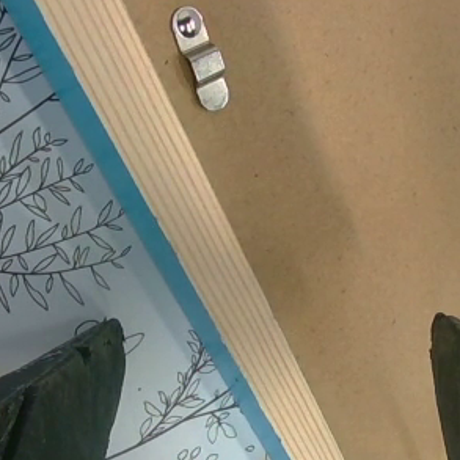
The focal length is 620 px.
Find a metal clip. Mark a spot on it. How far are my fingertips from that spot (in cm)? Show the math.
Where the fingertips would meet: pixel (272, 335), depth: about 14.9 cm
Metal clip: pixel (206, 63), depth: about 13.4 cm
Ahead = object depth - fingertip depth = 13.4 - 14.9 = -1.5 cm
Right of the fingertips: about -1.4 cm
Down from the fingertips: about -6.1 cm
Total distance = sqrt(ahead^2 + right^2 + down^2) = sqrt((-1.5)^2 + (-1.4)^2 + (-6.1)^2) = 6.4 cm
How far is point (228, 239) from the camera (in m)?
0.142
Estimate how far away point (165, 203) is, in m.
0.130
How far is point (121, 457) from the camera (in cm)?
16.4
